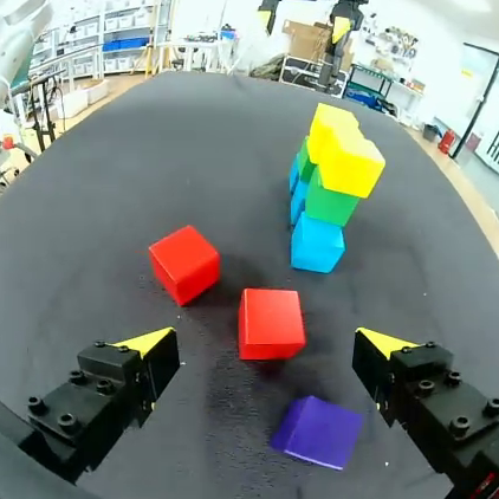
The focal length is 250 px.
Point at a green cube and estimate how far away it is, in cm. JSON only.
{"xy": [329, 206], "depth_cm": 15.6}
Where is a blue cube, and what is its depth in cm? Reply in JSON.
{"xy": [318, 246], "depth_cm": 16.5}
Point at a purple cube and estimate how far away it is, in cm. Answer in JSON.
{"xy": [318, 431], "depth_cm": 8.3}
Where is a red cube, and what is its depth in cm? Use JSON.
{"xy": [185, 259], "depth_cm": 12.8}
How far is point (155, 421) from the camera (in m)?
0.091
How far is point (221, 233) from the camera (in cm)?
18.2
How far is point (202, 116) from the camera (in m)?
0.322
